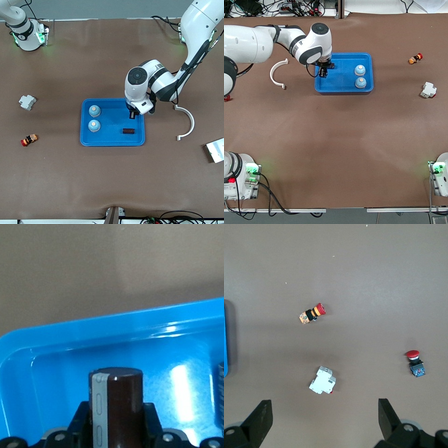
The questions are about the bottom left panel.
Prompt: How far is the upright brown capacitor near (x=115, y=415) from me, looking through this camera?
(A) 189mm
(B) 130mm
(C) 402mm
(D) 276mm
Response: (B) 130mm

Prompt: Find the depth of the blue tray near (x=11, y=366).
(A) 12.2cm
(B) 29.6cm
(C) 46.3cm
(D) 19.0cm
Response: (D) 19.0cm

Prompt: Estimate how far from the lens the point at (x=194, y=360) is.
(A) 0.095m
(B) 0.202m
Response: (B) 0.202m

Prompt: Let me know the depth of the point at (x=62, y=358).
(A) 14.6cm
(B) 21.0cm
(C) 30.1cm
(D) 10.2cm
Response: (B) 21.0cm

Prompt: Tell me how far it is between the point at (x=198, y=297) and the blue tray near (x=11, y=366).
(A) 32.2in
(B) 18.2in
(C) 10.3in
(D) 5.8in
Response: (D) 5.8in

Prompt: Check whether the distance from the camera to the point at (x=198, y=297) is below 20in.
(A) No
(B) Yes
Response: (B) Yes

